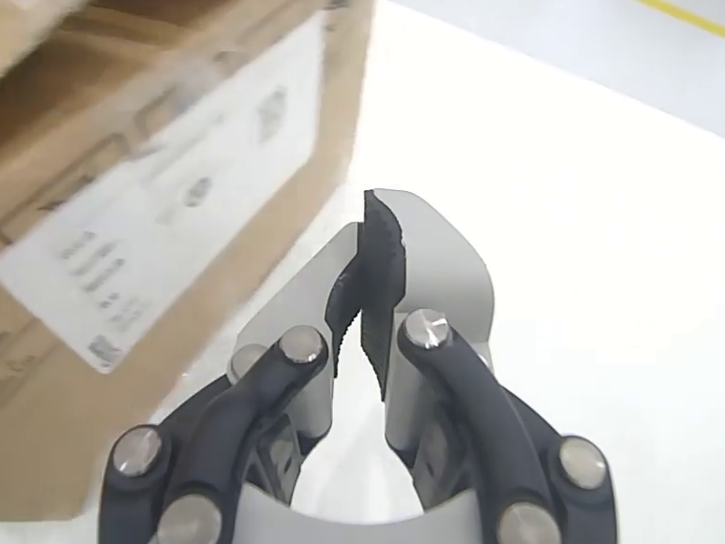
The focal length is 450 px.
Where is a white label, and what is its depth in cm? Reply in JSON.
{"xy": [101, 269], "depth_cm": 12.5}
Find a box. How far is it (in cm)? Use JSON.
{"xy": [80, 36], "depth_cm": 10.9}
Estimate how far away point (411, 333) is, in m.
0.09
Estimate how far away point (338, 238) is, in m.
0.12
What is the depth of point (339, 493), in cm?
20.5
